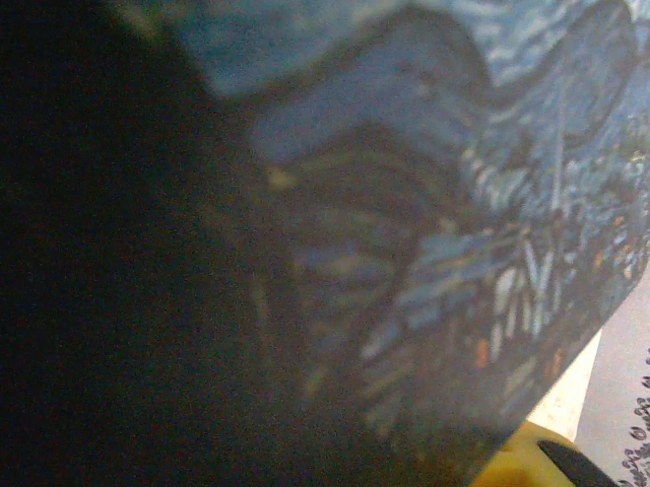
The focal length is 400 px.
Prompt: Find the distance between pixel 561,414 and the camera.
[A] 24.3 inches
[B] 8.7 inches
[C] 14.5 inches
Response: C

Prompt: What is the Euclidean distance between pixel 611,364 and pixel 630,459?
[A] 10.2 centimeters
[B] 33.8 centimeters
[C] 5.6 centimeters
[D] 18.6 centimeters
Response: A

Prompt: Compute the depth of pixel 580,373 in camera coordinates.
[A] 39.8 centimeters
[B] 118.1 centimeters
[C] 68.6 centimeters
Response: A

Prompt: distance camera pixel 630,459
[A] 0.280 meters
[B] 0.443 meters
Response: B

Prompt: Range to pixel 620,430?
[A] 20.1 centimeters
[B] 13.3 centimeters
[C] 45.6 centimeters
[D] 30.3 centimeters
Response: C

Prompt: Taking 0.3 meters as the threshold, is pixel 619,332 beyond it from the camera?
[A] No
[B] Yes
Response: B

